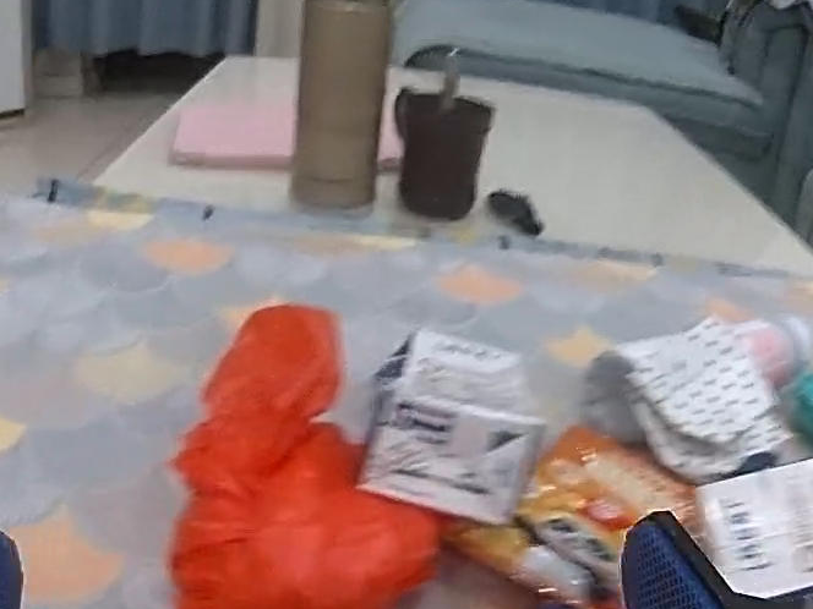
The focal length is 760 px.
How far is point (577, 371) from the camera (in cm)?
41.2
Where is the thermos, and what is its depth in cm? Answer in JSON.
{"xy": [343, 91], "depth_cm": 55.0}
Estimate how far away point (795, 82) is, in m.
1.109
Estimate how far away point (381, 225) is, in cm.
58.0
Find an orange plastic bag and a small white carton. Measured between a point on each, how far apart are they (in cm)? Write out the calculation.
Orange plastic bag: pixel (288, 488), depth ≈ 24.5 cm
Small white carton: pixel (453, 427), depth ≈ 26.0 cm
Gap across the image ≈ 6.0 cm
Depth gap = 26.0 - 24.5 = 1.5 cm
Straight-line distance = √(gap across the image² + depth gap²) = √(6.0² + 1.5²) = 6.2 cm
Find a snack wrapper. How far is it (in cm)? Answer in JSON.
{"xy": [582, 525], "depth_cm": 27.2}
